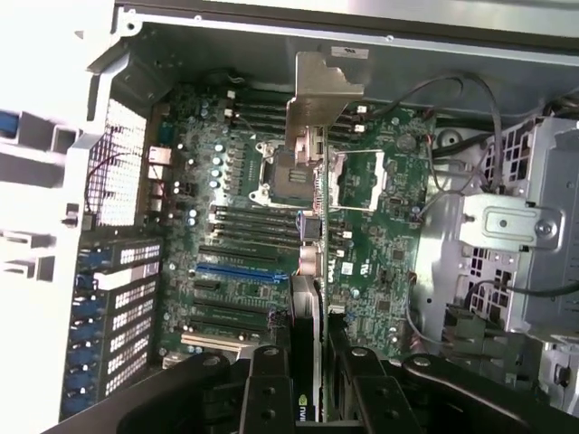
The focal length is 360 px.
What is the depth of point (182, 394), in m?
0.087
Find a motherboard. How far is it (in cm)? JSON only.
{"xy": [238, 194], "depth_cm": 40.2}
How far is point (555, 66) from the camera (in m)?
0.252
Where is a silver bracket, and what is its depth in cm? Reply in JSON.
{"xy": [498, 221], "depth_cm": 30.9}
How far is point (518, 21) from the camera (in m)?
0.394
